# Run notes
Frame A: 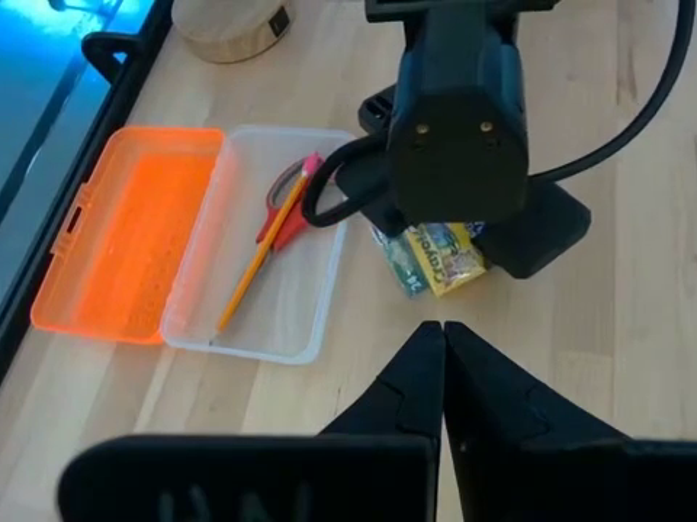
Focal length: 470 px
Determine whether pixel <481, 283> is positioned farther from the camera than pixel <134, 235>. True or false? false
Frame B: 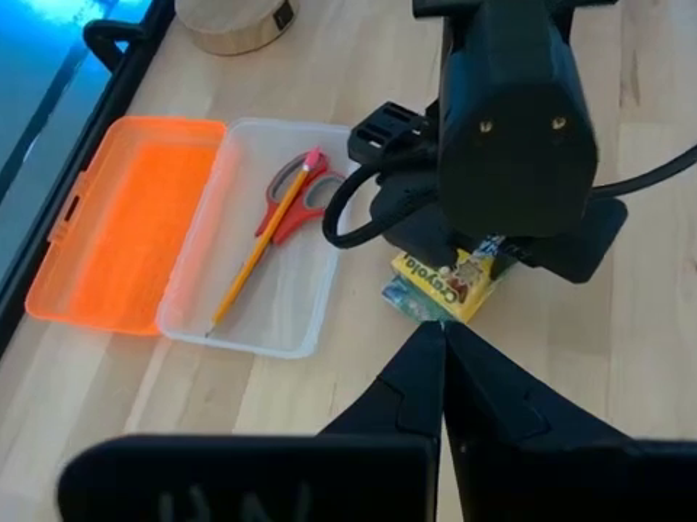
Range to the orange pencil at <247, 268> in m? 0.425
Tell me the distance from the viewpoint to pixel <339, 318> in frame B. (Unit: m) 0.403
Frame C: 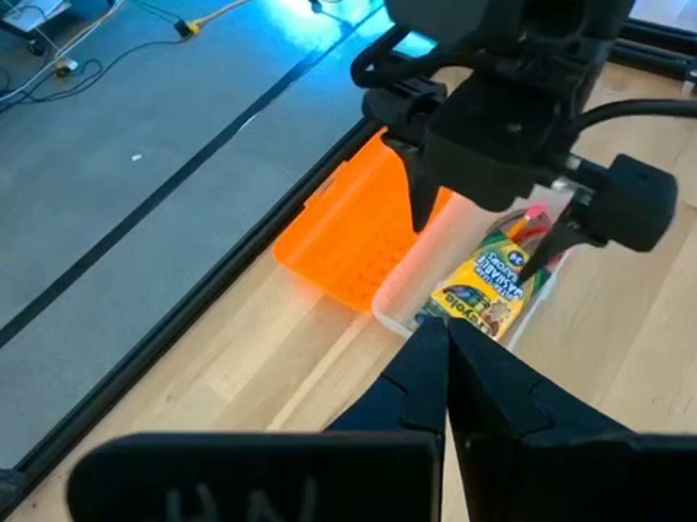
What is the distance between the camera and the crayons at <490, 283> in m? 0.418
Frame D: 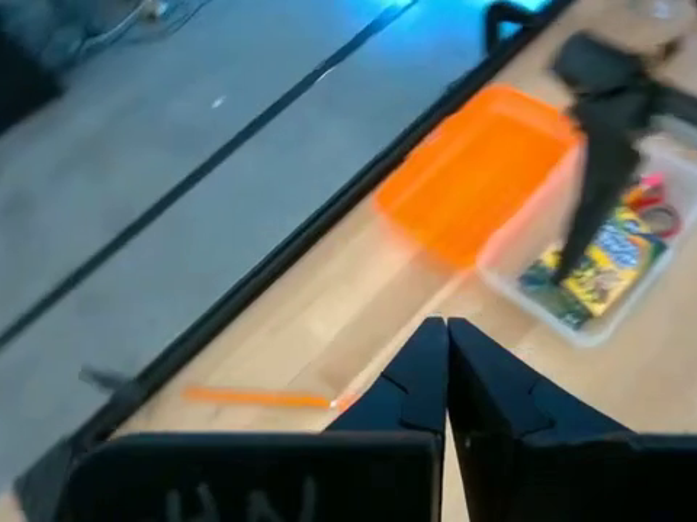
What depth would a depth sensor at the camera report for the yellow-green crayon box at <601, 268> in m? 0.390
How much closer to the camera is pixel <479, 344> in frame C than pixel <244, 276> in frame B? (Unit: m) 0.334
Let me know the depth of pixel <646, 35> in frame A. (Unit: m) 0.447
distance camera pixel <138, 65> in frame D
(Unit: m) 2.443
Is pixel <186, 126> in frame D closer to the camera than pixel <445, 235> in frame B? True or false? false
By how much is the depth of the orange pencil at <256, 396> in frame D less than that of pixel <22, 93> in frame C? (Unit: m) 2.086
